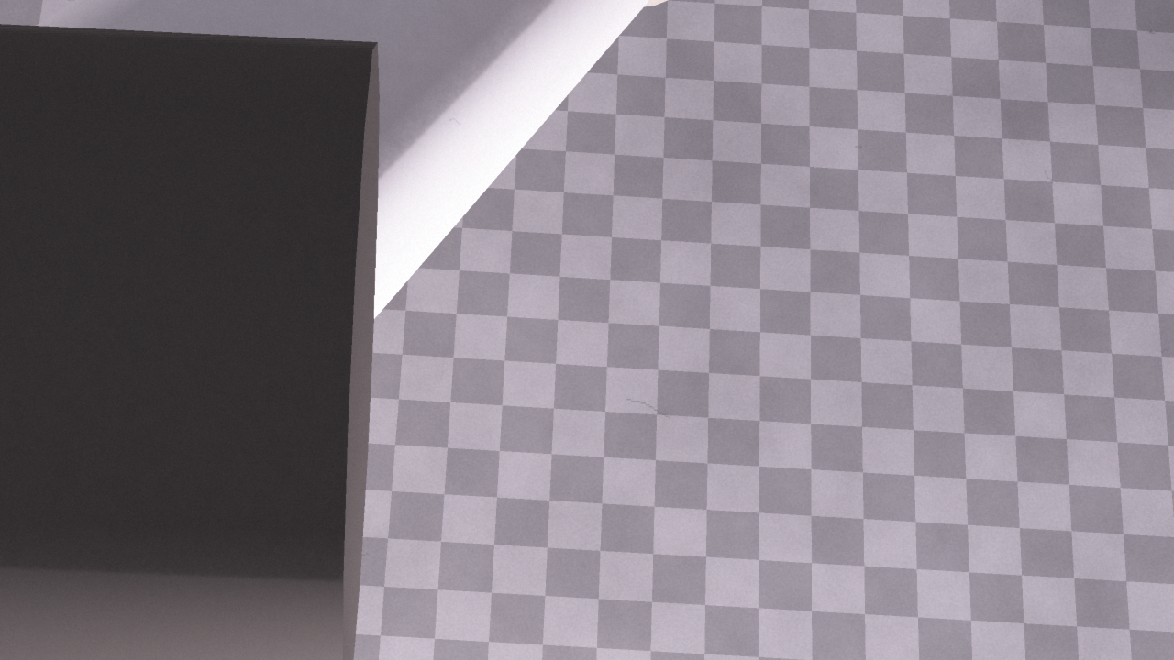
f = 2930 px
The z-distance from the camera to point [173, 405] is 234 mm.
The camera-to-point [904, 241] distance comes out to 954 mm.
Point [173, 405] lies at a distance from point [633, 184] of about 728 mm.
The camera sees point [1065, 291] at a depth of 947 mm.
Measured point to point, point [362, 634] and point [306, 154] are 640 mm apart.
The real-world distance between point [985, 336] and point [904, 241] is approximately 43 mm.
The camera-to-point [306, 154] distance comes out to 241 mm.
